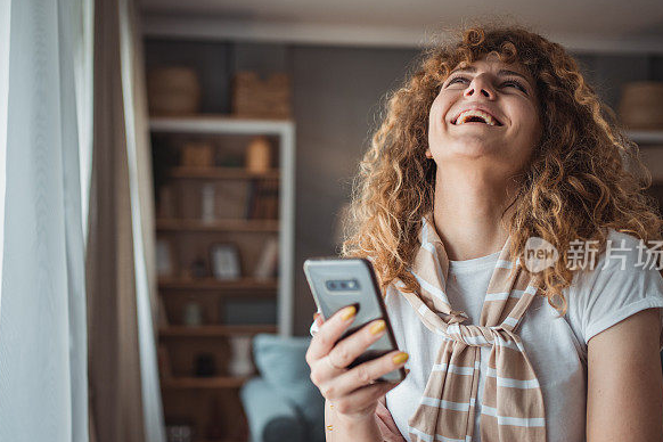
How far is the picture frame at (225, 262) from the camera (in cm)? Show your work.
Opposite edges: (225, 243), (225, 280)
Real size ≈ 24.4 cm
Size in the image = 280 - 243 = 37 px
Focal length ≈ 700 px
Depth = focal length × real size / size in the image = 700 × 24.4 / 37 = 461.6 cm
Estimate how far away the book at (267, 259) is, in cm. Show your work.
Opposite edges: (274, 238), (261, 280)
Real size ≈ 29.0 cm
Size in the image = √((274 - 261)² + (280 - 238)²) = 44 px
Depth = focal length × real size / size in the image = 700 × 29.0 / 44 = 461.4 cm
